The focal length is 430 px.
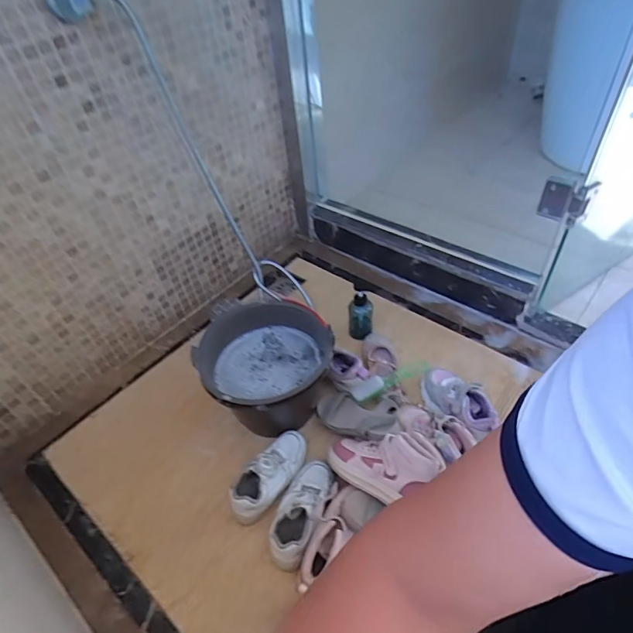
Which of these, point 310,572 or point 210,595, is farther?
point 210,595

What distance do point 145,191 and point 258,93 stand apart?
1.318 feet

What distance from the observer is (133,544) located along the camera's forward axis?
842mm

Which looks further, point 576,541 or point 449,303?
point 449,303

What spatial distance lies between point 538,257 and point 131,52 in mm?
1308

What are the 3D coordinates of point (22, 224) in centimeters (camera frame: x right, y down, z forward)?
(-57.3, -18.0, 84.4)

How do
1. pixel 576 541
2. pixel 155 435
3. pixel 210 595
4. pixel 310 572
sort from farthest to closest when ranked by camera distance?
1. pixel 155 435
2. pixel 210 595
3. pixel 310 572
4. pixel 576 541

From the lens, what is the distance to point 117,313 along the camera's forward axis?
3.626ft

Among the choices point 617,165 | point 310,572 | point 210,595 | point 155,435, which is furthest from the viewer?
point 617,165

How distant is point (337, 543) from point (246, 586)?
194 millimetres

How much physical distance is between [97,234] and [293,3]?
0.893 m

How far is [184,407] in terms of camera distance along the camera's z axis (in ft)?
3.492

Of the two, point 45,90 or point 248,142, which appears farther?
point 248,142

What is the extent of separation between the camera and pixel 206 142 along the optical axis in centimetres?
107.2

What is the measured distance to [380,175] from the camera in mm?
1815

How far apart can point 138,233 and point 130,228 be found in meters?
0.025

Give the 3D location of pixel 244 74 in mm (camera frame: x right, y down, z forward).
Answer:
(-180, -608, 1088)

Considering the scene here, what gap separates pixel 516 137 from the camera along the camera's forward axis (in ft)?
4.953

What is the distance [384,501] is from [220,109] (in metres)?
0.962

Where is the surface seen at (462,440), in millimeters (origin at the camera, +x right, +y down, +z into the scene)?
(284, 242, 844)

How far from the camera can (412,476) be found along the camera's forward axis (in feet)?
2.501

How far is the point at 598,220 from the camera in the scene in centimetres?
172.7

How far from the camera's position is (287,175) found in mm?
1383
